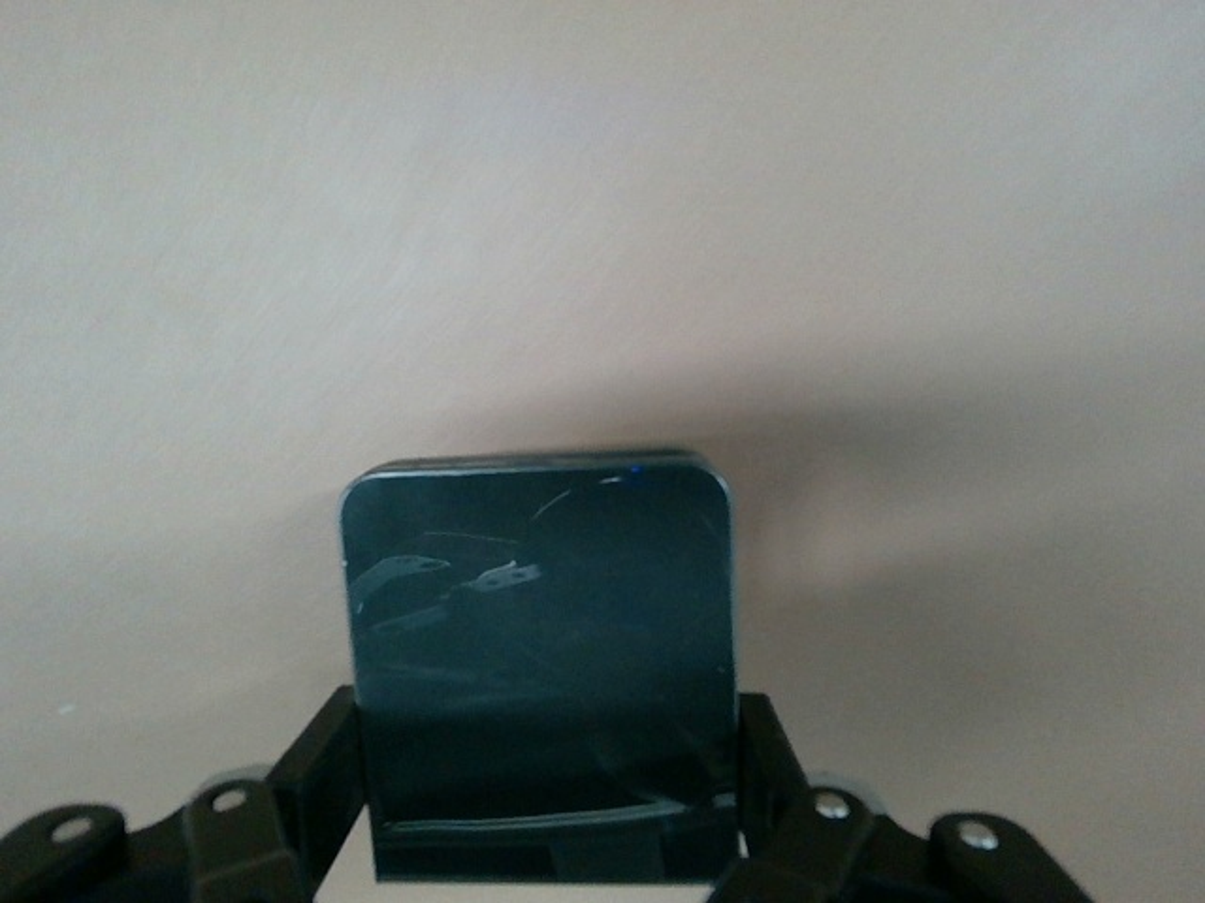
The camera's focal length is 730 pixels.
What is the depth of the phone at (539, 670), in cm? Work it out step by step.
Physical size ~ 7.2 cm
Endpoints: (356, 677), (732, 664)
Apparent size = sqrt((732 - 356)**2 + (677 - 664)**2) = 376 px
Distance from the camera = focal length * physical size / apparent size = 730 * 7.2 / 376 = 14.0 cm
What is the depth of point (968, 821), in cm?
10.3
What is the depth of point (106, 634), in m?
0.18
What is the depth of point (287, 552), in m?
0.18
